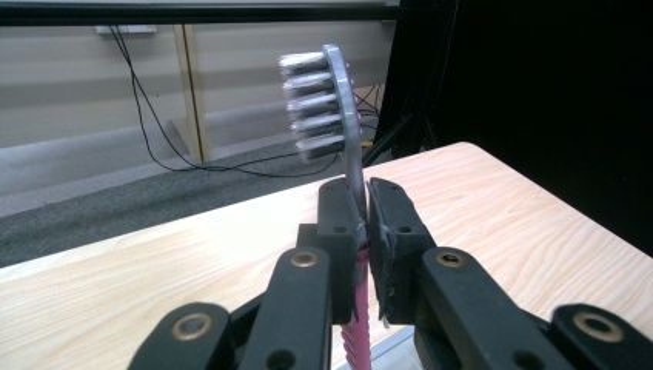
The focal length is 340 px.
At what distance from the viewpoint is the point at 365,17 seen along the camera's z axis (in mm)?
1153

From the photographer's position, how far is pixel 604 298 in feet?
1.239

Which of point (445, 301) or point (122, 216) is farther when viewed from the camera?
point (122, 216)

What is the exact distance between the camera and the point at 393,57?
4.819ft

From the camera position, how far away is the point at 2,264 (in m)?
1.068

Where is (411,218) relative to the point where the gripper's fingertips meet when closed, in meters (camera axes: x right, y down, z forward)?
(0.012, 0.001, -0.029)

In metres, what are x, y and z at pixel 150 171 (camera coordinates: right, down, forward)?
(-0.789, -0.060, 1.487)

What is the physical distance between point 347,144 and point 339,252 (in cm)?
3.1

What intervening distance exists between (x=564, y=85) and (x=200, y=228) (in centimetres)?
115.1

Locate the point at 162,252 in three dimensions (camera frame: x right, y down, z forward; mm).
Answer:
(-178, 72, 360)

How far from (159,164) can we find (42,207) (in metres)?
0.449

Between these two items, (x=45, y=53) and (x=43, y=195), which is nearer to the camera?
(x=45, y=53)

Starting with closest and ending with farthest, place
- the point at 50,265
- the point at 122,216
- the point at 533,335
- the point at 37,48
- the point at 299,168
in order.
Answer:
1. the point at 533,335
2. the point at 50,265
3. the point at 37,48
4. the point at 122,216
5. the point at 299,168

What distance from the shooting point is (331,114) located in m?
0.093

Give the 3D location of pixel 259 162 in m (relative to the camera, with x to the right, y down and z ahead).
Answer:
(-0.334, -0.112, 1.661)

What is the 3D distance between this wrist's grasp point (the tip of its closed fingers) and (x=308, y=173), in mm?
1533

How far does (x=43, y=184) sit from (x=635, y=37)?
203.9cm

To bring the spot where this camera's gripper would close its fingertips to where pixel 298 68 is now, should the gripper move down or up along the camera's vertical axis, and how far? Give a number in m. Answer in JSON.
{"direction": "up", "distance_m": 0.040}

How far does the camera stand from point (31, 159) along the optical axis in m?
1.446

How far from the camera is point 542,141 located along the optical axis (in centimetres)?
113.4

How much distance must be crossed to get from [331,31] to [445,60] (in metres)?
0.549

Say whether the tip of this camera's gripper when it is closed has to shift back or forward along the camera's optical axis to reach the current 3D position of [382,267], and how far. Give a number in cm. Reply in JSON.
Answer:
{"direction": "back", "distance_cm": 3.2}

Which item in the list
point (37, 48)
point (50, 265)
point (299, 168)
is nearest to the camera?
point (50, 265)

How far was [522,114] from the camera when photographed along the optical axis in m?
1.171

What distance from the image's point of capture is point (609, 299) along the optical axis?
1.237 feet

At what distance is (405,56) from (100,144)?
1.453 m

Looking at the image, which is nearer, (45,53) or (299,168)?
(45,53)
